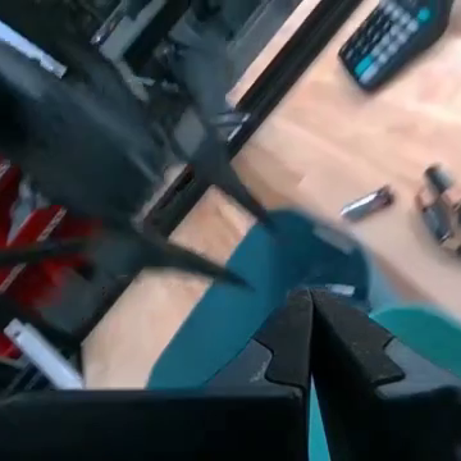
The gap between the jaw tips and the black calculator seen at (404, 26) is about 0.438 meters.
